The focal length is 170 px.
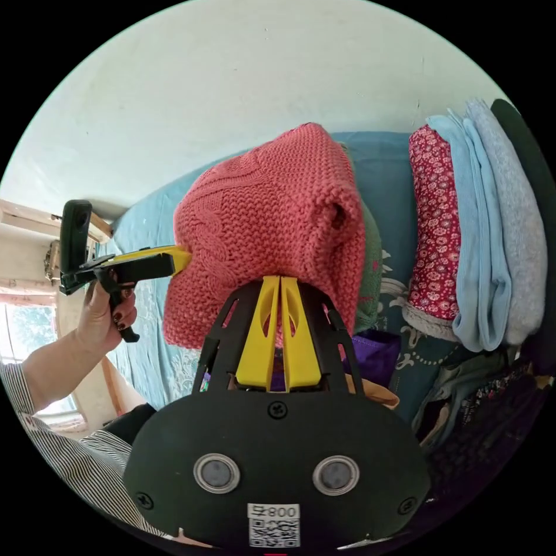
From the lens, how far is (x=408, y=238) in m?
0.217

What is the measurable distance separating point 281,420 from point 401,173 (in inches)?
15.13

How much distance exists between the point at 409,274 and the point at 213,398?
291mm

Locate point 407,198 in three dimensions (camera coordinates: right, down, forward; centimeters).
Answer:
(23.0, -14.3, 21.8)

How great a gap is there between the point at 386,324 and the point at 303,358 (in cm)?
22.5

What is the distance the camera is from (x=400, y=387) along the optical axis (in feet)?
0.648

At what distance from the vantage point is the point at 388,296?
8.75 inches

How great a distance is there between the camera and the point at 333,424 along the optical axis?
3.8 cm

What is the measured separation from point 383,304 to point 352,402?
228mm

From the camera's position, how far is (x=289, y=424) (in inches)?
1.54

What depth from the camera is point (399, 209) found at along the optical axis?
0.732ft

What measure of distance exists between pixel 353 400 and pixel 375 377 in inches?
7.54

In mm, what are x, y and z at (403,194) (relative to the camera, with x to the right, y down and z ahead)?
(225, -151, 220)

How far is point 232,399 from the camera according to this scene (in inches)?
1.79

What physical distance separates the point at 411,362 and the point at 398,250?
0.190 m

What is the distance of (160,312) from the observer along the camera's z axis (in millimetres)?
401

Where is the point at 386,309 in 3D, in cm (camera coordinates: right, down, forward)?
(17.0, 4.9, 22.2)

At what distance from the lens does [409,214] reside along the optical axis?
21.7 cm
